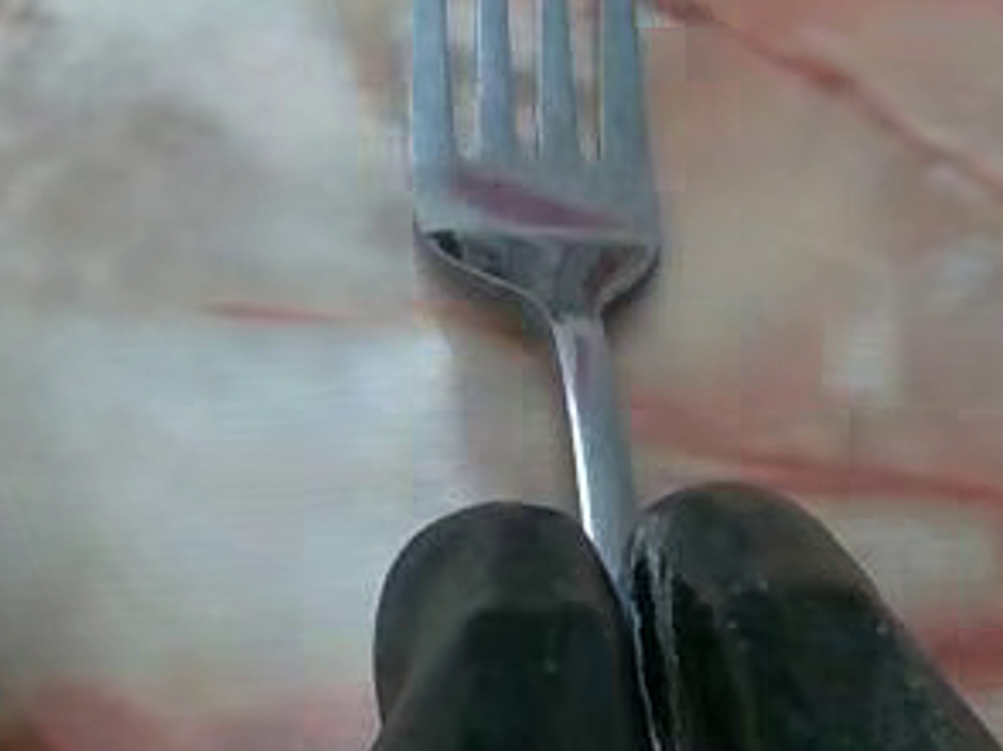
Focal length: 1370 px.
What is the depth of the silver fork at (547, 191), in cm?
14.4
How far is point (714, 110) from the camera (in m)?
0.14
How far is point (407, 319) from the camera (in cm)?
13.0
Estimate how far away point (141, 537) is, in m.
0.12
